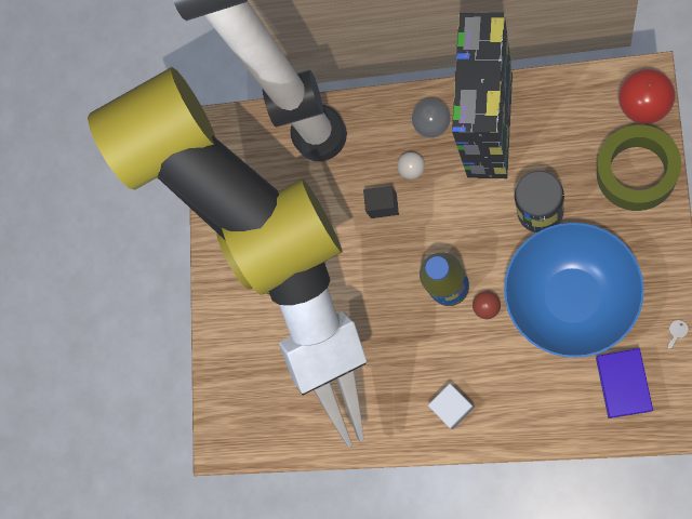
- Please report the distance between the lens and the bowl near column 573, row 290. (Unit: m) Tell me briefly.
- The bowl near column 573, row 290 sits about 1.43 m away.
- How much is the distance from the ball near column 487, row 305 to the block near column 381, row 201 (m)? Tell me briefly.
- Looks like 0.21 m.
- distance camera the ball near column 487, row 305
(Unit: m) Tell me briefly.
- The ball near column 487, row 305 sits about 1.42 m away.
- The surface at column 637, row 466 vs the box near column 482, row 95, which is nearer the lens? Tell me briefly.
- It looks like the box near column 482, row 95 is nearer.
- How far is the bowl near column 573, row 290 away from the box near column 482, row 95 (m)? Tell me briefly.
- Around 0.33 m, point to point.
